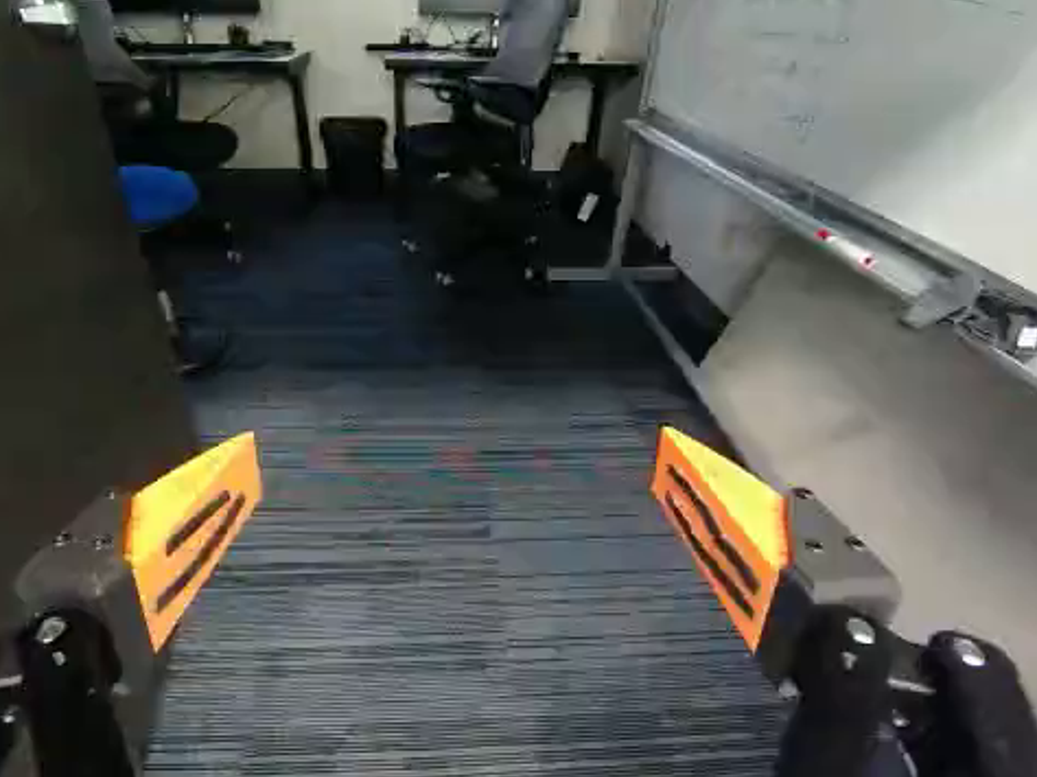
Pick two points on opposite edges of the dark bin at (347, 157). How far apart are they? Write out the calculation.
Real span ≈ 30.5 cm
Endpoints: (327, 157), (381, 157)
Apparent span = 381 - 327 = 54 px
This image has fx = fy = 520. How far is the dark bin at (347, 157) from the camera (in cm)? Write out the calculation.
Distance = focal length × real span / apparent span = 520 × 30.5 / 54 = 293.7 cm
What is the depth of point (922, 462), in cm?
91.4
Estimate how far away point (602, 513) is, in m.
1.202
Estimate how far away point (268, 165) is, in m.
3.187
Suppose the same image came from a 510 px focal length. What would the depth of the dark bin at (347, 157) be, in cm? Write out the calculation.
Distance = focal length × real span / apparent span = 510 × 30.5 / 54 = 288.1 cm
